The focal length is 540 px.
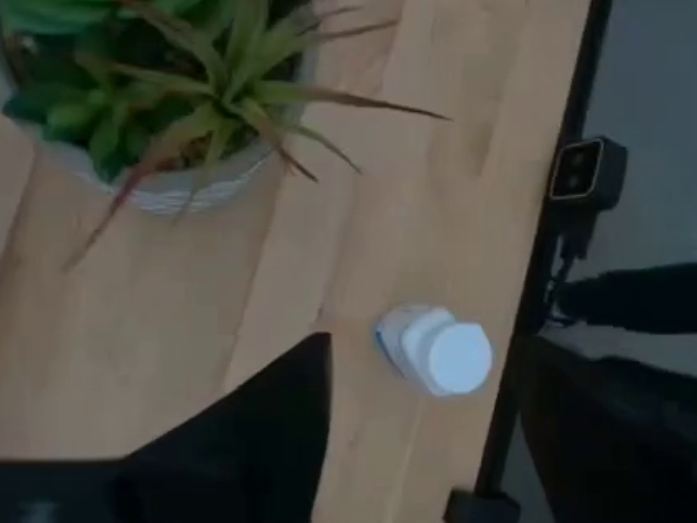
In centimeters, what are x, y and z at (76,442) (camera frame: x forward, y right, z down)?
(32.0, -15.9, 10.7)

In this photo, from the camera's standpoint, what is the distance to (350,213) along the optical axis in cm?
37.1

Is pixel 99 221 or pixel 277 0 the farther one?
pixel 99 221

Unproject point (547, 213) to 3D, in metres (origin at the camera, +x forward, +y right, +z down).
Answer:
(0.417, 0.159, -0.038)

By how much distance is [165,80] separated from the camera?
19.2 cm

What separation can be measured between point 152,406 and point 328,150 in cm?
19.9

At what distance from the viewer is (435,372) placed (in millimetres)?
297

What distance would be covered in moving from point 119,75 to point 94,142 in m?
0.027

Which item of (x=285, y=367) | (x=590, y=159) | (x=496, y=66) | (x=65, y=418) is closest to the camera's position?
(x=285, y=367)

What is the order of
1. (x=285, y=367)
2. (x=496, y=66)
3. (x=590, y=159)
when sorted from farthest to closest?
(x=496, y=66)
(x=590, y=159)
(x=285, y=367)

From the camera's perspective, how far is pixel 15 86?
199 millimetres

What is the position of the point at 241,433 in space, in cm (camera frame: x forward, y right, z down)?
(6.5, -1.3, 2.1)

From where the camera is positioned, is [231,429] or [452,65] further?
[452,65]

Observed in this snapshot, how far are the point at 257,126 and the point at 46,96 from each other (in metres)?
0.073

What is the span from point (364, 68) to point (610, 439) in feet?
1.142

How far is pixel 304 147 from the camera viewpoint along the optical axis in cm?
36.2

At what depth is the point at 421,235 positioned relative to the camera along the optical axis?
38.6cm

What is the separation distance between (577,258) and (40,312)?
1.227 ft

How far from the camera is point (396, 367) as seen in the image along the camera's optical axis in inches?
14.95

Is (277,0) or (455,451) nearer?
(277,0)

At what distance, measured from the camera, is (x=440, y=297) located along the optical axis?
0.390 meters

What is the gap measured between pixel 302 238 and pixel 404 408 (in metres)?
0.141

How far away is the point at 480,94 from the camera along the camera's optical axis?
402mm
